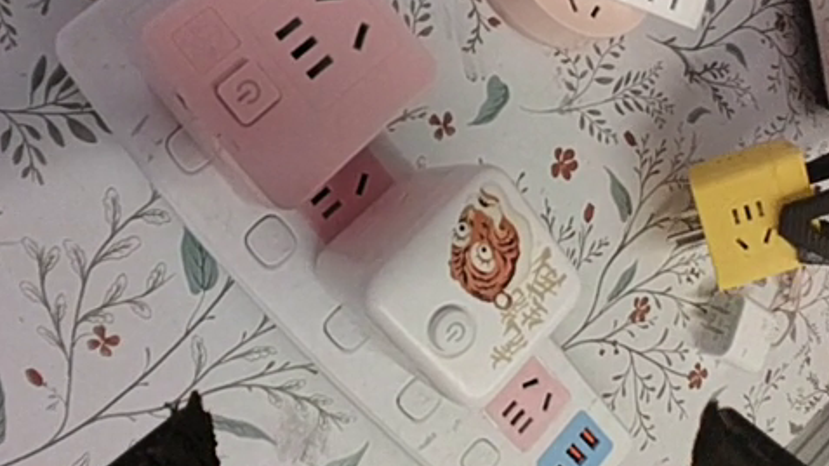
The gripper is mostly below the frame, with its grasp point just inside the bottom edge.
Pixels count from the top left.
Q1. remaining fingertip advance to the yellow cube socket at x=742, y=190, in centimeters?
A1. Roughly 16.9 centimeters.

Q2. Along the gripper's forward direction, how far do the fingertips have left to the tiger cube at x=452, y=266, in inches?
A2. 2.7 inches.

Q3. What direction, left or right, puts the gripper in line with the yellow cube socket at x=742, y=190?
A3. Right.

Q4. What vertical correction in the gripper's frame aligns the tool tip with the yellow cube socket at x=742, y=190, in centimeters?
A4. 4.6 centimeters down.

